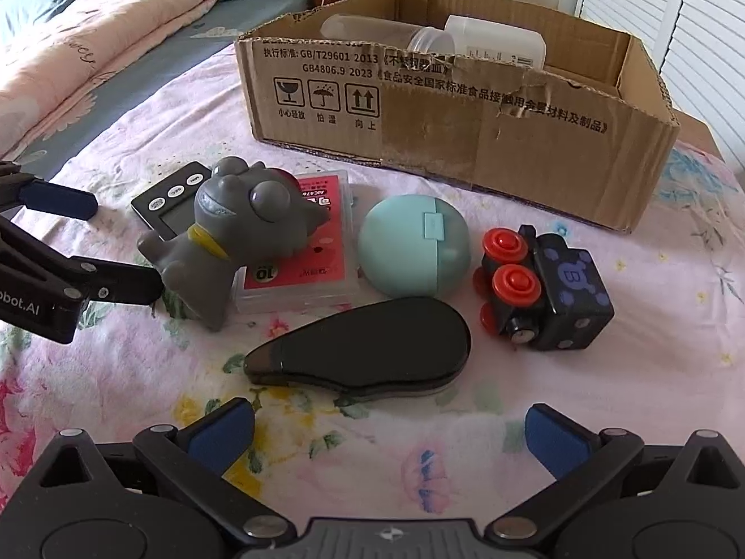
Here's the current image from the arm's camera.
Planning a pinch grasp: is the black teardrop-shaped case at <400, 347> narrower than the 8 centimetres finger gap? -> Yes.
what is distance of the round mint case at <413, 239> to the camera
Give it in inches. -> 7.1 inches.
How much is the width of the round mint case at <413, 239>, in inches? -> 1.9 inches.
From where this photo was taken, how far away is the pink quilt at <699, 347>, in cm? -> 17.0 centimetres.
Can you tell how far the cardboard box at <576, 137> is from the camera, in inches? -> 7.1 inches.
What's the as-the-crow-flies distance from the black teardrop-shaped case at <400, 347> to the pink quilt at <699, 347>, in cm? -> 15.2 centimetres.
